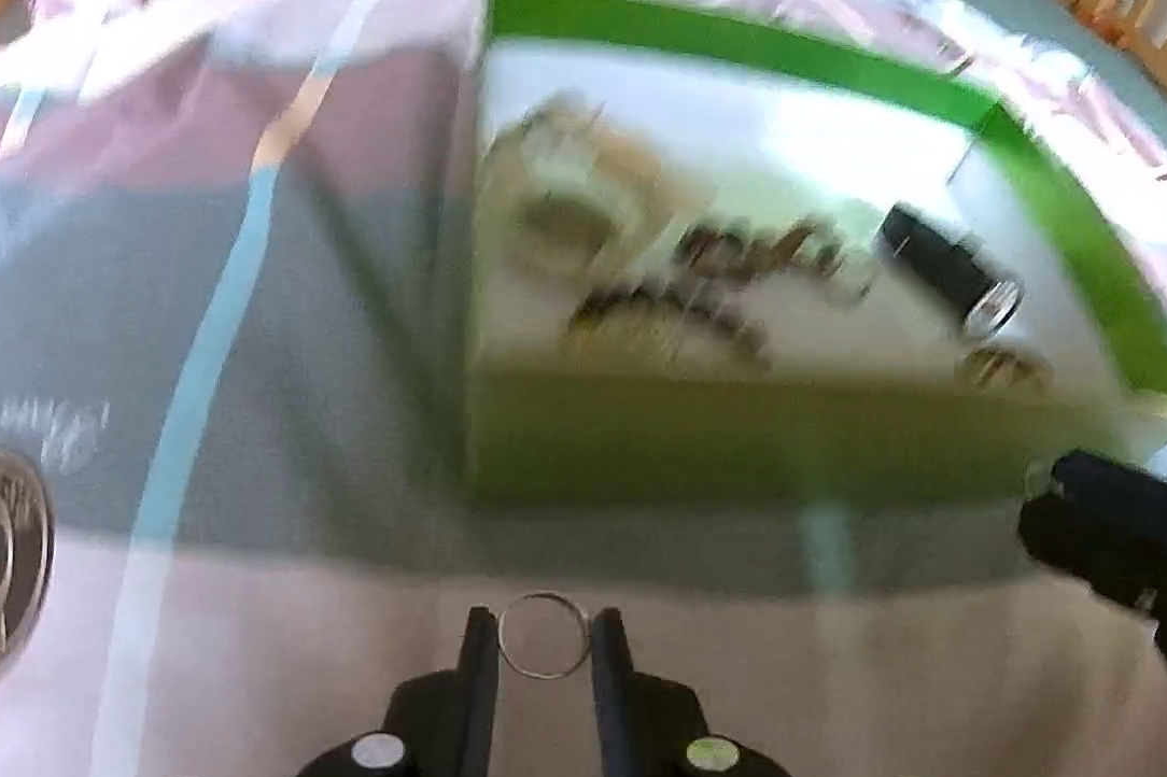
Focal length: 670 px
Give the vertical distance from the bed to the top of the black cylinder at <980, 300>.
approximately 29 mm
